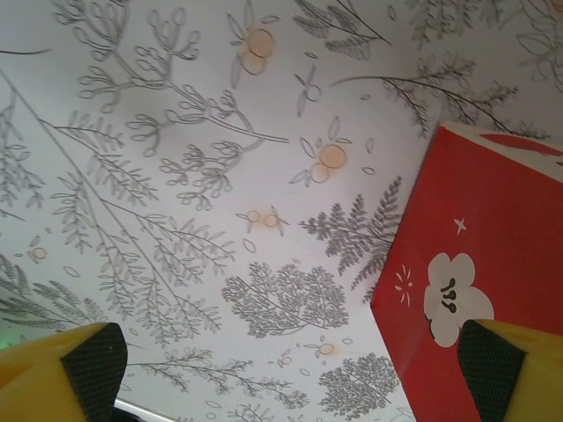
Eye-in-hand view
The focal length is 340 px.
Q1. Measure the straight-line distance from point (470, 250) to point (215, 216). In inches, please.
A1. 4.4

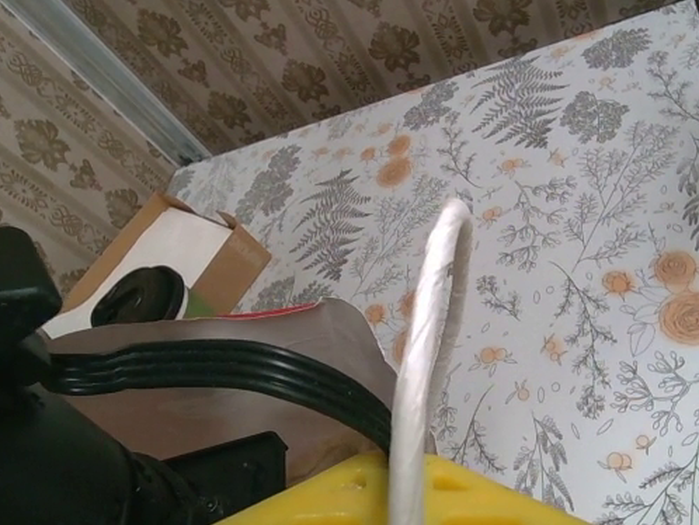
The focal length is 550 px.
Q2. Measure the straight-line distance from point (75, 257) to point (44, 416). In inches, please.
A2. 28.4

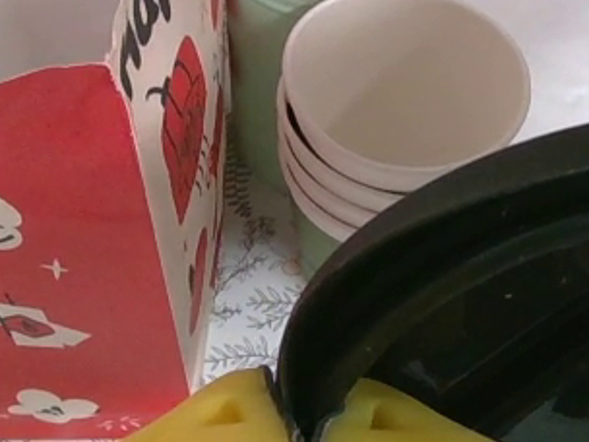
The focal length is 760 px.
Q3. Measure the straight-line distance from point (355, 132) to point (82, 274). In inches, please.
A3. 4.4

